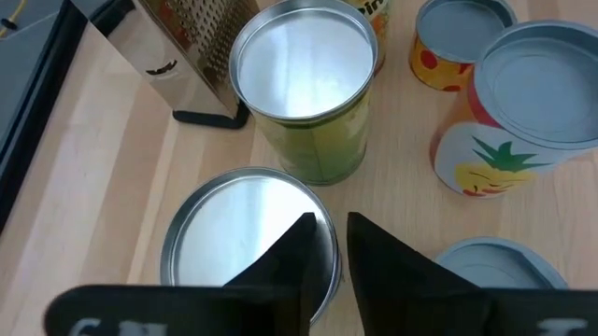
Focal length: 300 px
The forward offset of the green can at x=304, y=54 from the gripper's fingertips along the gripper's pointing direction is 2.1 inches.
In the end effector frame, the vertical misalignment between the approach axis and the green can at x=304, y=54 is 2.3 inches up.
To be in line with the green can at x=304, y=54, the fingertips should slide 0.4 inches left.
